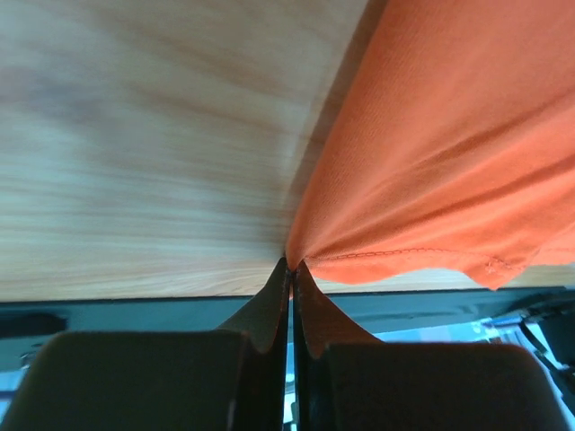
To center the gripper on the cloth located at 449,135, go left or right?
right

